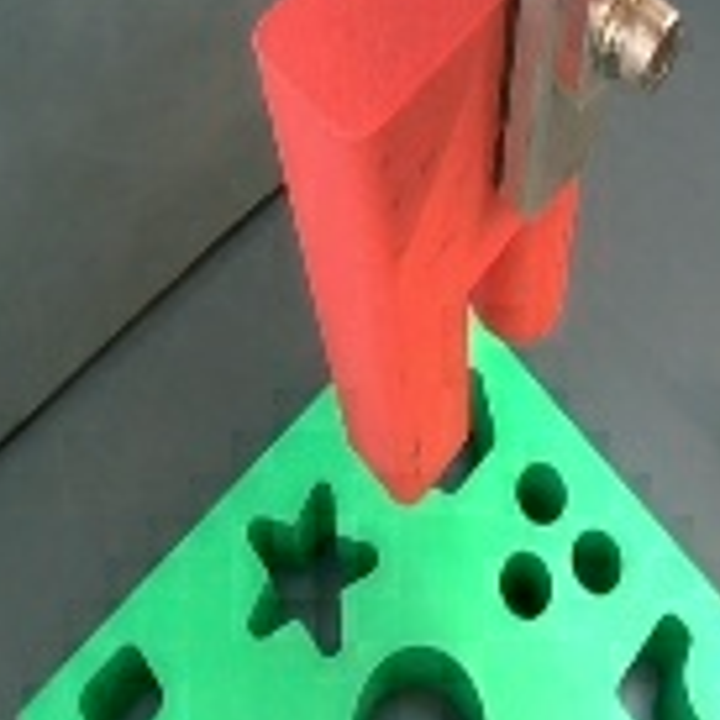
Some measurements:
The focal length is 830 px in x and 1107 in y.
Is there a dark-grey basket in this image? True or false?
false
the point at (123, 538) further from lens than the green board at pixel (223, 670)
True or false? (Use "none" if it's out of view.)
true
